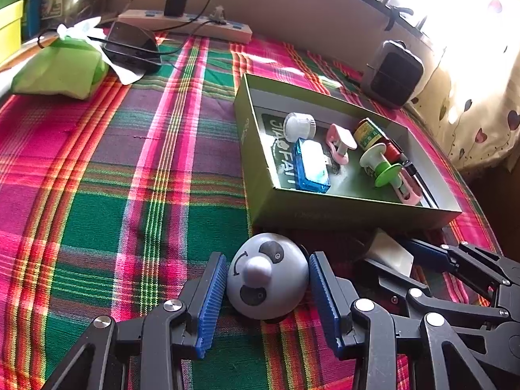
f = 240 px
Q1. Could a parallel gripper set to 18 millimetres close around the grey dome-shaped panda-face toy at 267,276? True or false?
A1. false

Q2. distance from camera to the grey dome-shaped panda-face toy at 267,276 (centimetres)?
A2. Roughly 10.5 centimetres from the viewpoint.

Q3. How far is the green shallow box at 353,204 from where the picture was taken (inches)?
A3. That's 5.7 inches.

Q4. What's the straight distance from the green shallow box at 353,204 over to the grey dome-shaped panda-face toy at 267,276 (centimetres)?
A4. About 7.3 centimetres, straight-line.

